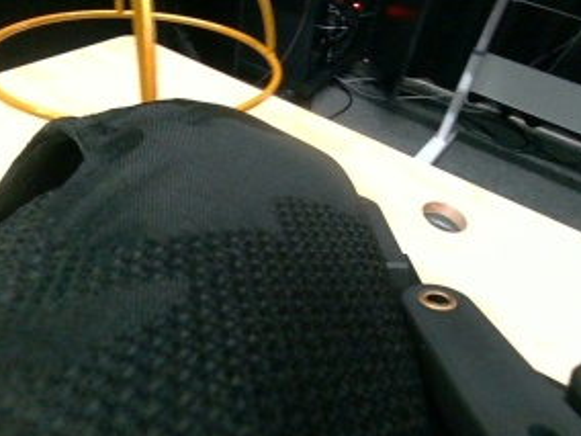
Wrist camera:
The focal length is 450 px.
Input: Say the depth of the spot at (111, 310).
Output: approx. 56 millimetres
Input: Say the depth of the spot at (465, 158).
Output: approx. 1781 millimetres
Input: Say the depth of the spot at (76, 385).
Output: approx. 50 millimetres
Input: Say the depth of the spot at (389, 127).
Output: approx. 1864 millimetres
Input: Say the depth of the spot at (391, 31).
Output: approx. 1817 millimetres
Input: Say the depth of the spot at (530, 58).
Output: approx. 1693 millimetres
